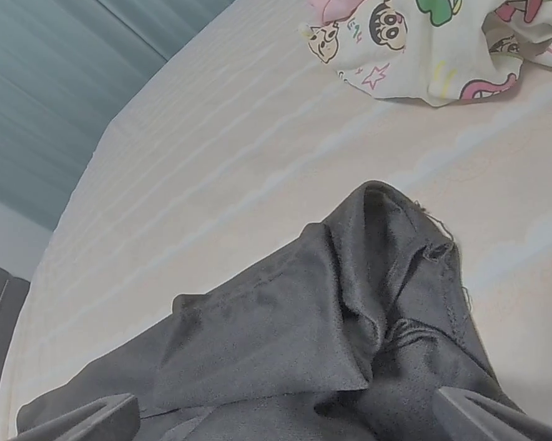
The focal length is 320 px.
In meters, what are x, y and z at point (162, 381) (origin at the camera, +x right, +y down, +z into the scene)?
(-0.078, 0.110, 0.199)

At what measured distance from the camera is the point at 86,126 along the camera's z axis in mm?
1655

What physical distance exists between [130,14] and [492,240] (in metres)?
1.683

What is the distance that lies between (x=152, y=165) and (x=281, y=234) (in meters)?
0.378

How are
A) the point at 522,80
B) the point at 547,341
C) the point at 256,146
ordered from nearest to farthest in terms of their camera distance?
the point at 547,341
the point at 522,80
the point at 256,146

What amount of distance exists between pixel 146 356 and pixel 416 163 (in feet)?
0.808

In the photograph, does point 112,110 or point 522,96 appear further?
point 112,110

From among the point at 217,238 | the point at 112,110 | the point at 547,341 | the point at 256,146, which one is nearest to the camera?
the point at 547,341

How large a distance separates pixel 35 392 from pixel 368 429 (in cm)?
56.2

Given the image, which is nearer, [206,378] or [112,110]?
[206,378]

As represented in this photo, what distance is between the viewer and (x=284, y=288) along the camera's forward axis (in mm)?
177

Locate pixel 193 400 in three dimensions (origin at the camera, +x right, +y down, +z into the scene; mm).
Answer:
(-50, 107, 174)

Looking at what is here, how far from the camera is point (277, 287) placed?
7.13 inches

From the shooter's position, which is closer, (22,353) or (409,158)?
(409,158)

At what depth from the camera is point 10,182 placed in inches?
71.63

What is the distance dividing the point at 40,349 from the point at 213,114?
1.703ft

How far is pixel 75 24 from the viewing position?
1.255m

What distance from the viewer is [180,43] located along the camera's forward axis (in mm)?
1419

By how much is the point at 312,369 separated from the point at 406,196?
4.50 inches

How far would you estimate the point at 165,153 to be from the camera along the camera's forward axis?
1.718ft

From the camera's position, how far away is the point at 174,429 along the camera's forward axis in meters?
0.179

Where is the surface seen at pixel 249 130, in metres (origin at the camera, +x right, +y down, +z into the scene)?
(-0.030, -0.103, 0.364)

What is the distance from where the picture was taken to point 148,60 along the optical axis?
145.0 cm
